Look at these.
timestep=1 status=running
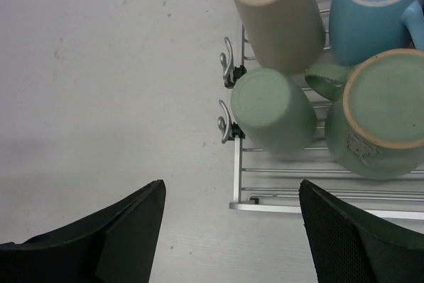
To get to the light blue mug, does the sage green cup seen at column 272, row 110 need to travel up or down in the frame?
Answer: Up.
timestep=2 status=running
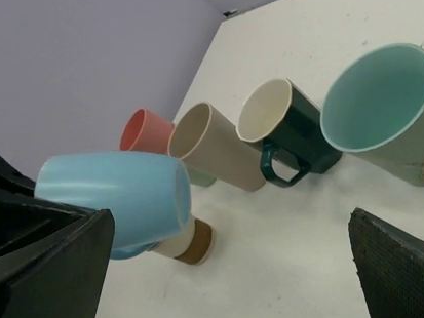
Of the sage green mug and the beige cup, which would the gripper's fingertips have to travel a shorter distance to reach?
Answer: The sage green mug.
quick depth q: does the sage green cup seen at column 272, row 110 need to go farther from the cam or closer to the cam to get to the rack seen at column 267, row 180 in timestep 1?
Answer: Farther.
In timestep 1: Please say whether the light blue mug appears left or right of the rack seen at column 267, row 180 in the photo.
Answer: Right.
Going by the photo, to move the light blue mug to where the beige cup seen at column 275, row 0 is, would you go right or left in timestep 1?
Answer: Left.
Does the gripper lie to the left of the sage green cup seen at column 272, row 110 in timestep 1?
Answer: Yes.
